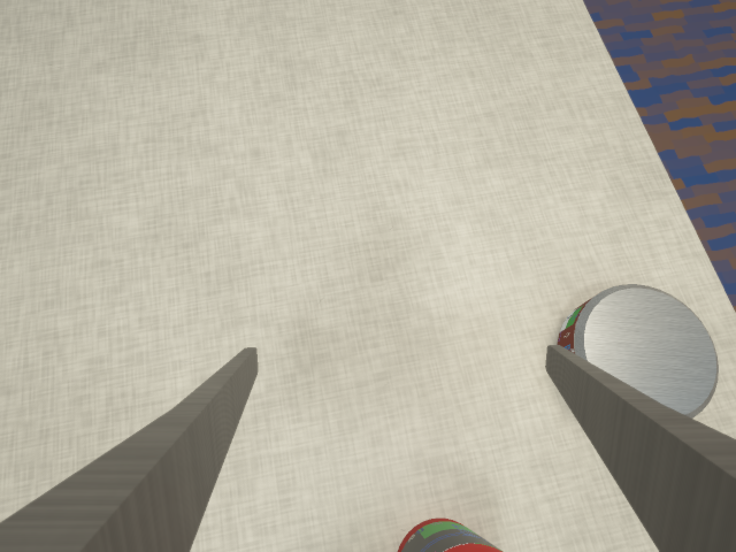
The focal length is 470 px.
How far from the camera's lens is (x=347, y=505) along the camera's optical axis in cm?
27.7

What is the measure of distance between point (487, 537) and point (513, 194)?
0.229 meters

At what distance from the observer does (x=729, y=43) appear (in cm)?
143.1

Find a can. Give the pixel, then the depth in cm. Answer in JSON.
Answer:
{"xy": [646, 345], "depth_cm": 27.9}

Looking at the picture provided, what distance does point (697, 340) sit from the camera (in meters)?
0.280

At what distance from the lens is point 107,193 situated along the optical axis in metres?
0.345

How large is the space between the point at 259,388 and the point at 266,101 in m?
0.223

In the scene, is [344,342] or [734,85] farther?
[734,85]

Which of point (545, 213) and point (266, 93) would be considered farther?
point (266, 93)

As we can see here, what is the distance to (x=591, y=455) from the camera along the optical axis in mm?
290

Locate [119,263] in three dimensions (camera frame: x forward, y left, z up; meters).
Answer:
(0.326, 0.171, 0.008)

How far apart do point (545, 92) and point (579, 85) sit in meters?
0.030

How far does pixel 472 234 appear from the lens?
34.0 centimetres

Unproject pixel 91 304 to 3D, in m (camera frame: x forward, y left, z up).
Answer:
(0.316, 0.184, -0.019)

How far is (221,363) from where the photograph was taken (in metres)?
0.304

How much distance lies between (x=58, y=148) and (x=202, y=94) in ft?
0.377

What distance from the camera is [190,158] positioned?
357mm

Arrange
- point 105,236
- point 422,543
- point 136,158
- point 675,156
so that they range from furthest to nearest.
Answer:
1. point 675,156
2. point 136,158
3. point 105,236
4. point 422,543
